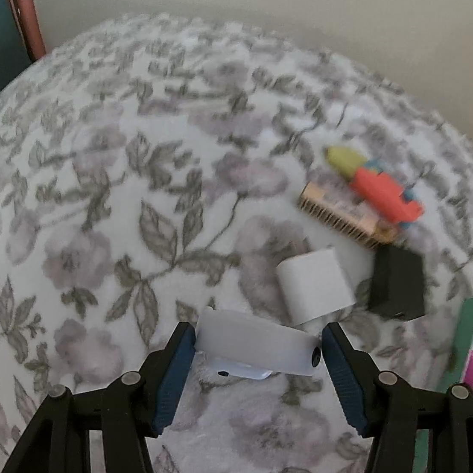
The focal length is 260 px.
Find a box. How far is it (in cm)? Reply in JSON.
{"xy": [470, 330], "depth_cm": 16.5}
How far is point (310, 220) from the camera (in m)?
0.209
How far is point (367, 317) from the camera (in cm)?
18.6
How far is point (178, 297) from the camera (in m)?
0.178
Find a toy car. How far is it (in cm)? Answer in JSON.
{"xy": [381, 189], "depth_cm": 20.4}
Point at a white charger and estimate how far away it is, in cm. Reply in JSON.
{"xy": [314, 291], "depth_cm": 16.3}
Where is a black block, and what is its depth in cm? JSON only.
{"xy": [398, 283], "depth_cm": 16.9}
